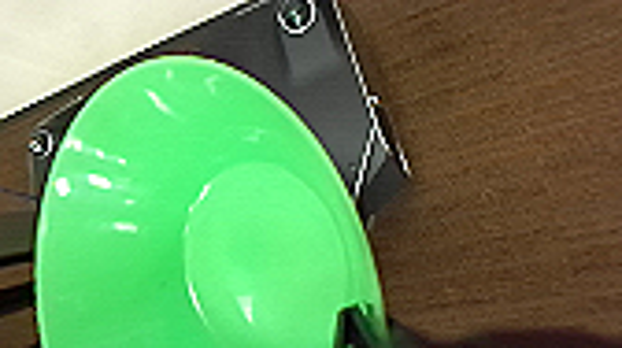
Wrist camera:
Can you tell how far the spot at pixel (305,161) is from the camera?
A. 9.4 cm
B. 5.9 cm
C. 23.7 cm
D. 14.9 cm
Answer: D
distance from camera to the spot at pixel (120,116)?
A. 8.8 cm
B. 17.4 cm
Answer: B
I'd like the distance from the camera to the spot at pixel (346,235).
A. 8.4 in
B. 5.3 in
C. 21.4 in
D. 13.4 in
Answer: B
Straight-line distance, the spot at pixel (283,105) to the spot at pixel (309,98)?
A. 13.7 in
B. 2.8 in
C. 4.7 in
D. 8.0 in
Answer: A
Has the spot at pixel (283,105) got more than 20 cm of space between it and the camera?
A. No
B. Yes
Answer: A
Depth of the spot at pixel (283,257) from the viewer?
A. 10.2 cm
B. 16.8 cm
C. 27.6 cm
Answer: B
